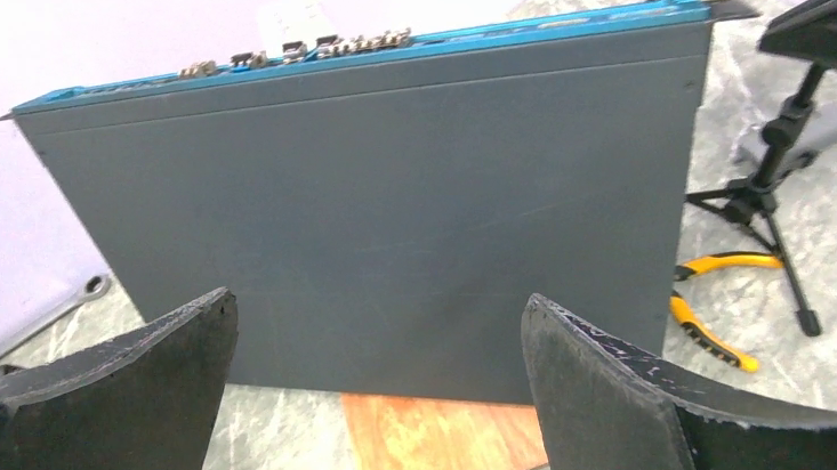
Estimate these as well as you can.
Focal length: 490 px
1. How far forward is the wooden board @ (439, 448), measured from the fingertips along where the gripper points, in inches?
1.9 in.
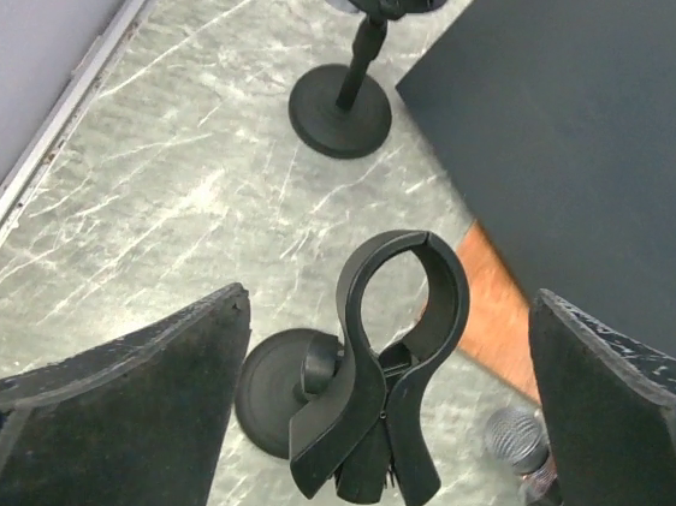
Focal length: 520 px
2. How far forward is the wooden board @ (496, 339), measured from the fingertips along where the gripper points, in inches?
6.6 in.
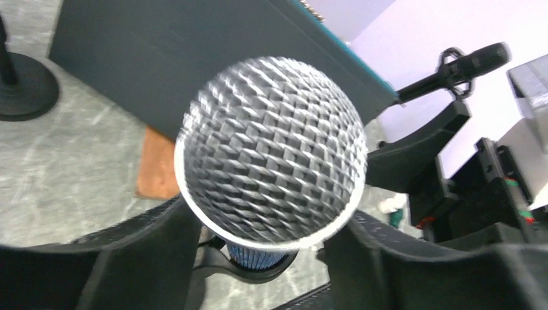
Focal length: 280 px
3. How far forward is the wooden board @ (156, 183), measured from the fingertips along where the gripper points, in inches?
6.7 in.
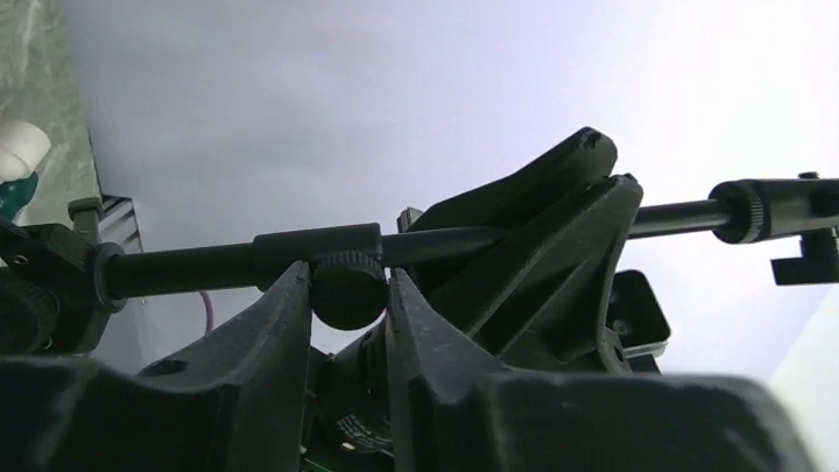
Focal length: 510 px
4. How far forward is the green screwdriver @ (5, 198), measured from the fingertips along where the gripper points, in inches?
6.8 in.
